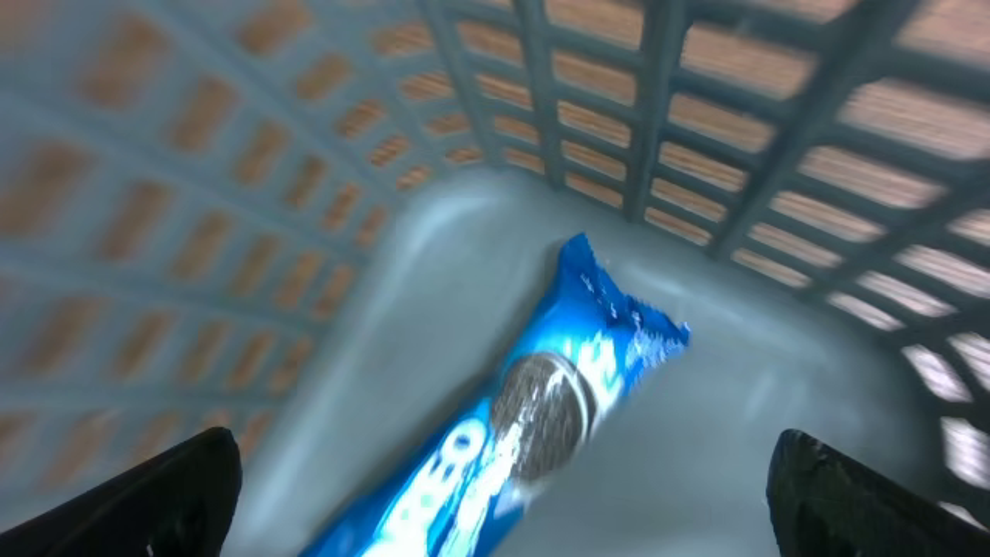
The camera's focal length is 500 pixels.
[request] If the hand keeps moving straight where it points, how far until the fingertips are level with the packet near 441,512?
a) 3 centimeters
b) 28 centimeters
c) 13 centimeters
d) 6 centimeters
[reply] d)
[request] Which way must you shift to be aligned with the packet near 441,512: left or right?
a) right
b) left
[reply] b)
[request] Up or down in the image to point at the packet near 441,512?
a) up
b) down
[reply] b)
